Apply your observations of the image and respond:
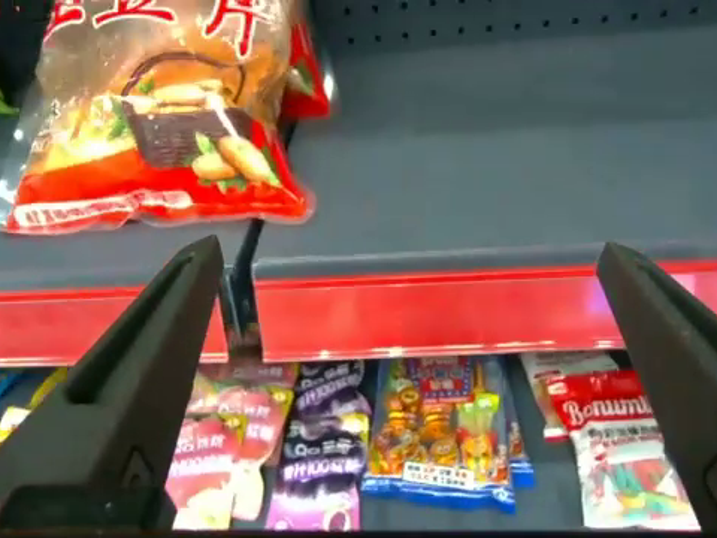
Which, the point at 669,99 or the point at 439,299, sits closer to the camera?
the point at 439,299

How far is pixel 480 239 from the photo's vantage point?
23.5 centimetres

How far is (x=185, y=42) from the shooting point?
26.5cm

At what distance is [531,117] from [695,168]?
0.106m

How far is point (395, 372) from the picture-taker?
2.148ft

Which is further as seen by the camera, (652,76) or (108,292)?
(652,76)

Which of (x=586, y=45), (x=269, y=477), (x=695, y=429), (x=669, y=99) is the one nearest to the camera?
(x=695, y=429)

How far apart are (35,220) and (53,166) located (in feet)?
0.107

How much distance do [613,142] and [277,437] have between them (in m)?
0.538

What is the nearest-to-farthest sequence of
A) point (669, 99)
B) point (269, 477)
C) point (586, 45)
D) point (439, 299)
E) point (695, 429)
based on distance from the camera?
point (695, 429) < point (439, 299) < point (669, 99) < point (586, 45) < point (269, 477)

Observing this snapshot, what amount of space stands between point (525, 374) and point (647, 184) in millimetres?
416

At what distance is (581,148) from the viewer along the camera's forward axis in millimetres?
288

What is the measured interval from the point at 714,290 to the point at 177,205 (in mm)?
269

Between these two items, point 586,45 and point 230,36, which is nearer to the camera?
point 230,36

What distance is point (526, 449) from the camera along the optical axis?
56.3 cm

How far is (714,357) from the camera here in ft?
0.271

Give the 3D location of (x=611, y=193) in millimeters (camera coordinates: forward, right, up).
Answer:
(252, 134, 40)

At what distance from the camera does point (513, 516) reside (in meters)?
0.517

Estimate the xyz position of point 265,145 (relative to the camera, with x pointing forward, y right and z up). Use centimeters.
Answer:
(27.1, -5.1, 6.8)

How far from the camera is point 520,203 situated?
25.4 centimetres

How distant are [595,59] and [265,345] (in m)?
0.345

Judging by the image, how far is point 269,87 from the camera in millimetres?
298

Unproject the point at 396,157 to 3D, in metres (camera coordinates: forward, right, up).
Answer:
(0.306, 0.024, 0.069)
